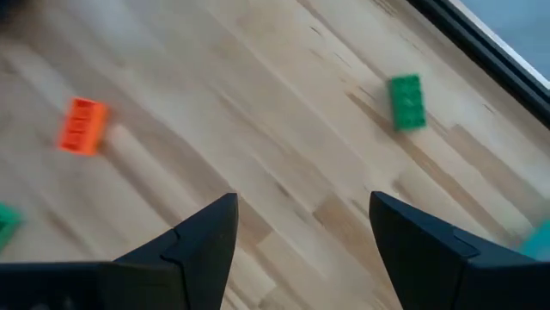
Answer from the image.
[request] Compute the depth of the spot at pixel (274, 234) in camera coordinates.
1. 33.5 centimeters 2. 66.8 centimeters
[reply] 1
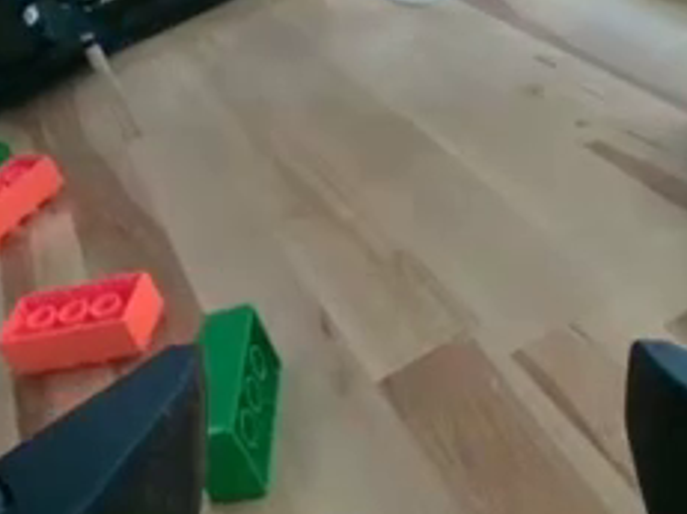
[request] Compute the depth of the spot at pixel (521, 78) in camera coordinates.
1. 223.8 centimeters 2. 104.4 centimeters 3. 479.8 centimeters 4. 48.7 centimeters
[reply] 4
